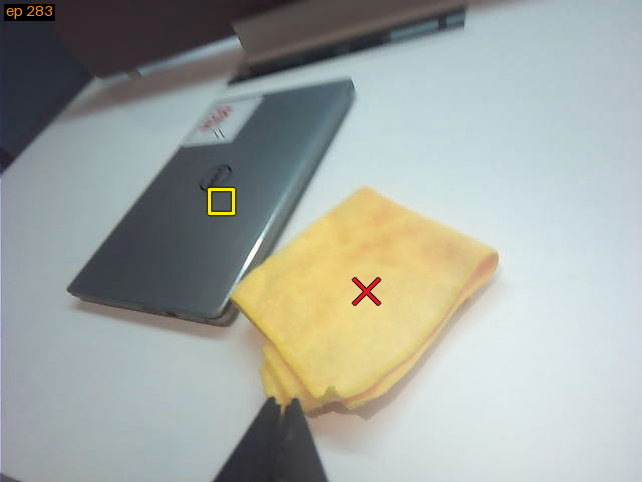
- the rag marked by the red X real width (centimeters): 16.6
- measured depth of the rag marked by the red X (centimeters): 32.4
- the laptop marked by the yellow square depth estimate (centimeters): 47.3
